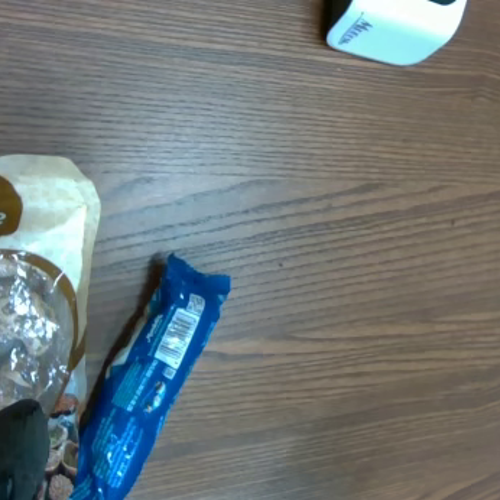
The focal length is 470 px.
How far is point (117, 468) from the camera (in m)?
0.285
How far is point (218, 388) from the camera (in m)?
0.349
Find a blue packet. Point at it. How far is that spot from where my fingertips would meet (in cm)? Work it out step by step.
Where the fingertips would meet: at (282, 428), depth ≈ 9.5 cm
Blue packet: at (149, 369), depth ≈ 29.2 cm
Forward = object depth - fingertip depth = 29.2 - 9.5 = 19.7 cm
Right of the fingertips ≈ -8.5 cm
Down from the fingertips ≈ 3.3 cm
Total distance = sqrt(forward^2 + right^2 + down^2) = sqrt(19.7^2 + (-8.5)^2 + 3.3^2) = 21.7 cm
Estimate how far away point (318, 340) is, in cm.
37.9
